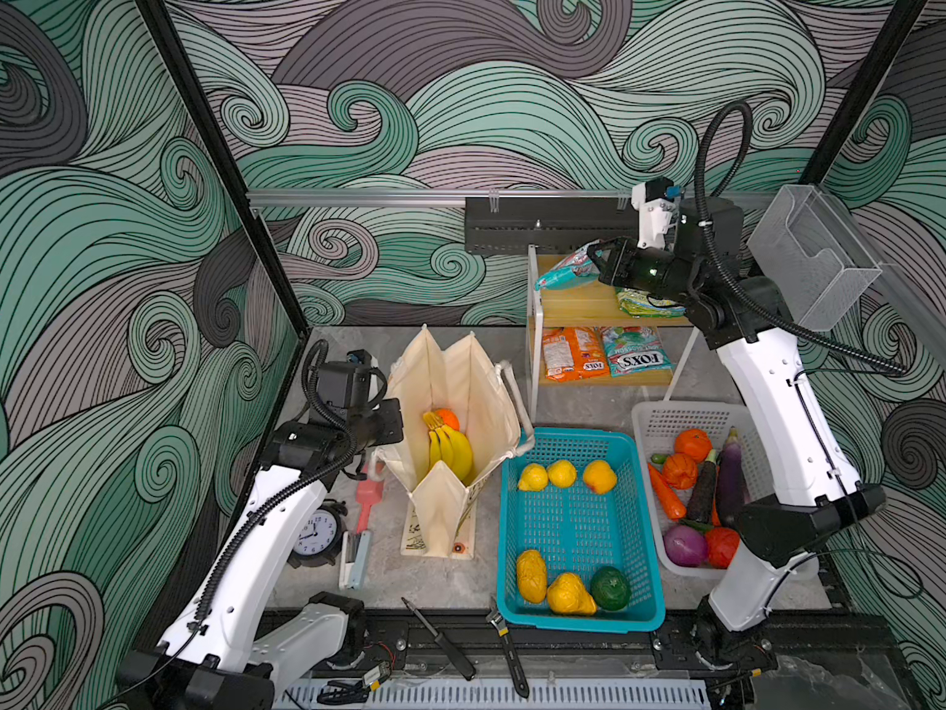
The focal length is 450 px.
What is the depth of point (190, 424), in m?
0.83
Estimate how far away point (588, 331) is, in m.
0.97
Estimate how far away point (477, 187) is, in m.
0.97
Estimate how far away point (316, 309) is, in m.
1.23
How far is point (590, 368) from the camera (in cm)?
91.6
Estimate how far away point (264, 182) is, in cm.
95.5
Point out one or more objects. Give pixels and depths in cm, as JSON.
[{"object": "cream floral tote bag", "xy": [462, 411], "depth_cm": 104.3}, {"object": "orange tangerine", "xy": [447, 416], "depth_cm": 98.2}, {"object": "orange Fox's candy bag", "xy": [569, 354], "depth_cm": 93.6}]
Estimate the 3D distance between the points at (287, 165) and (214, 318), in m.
0.35
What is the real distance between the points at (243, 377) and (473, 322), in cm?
58.8
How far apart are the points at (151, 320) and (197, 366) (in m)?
0.14
